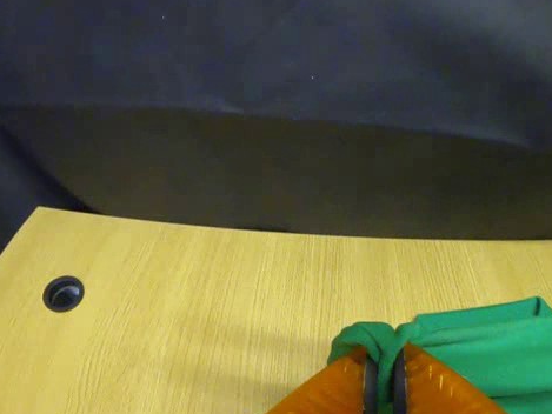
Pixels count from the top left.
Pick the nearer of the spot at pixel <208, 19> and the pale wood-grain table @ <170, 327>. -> the spot at pixel <208, 19>
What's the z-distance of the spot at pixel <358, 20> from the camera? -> 0.267 meters
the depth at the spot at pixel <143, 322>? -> 0.336 meters
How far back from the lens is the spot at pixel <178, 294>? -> 0.365 meters
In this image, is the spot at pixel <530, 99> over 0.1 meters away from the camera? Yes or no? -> yes
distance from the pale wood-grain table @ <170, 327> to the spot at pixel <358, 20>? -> 0.346 meters
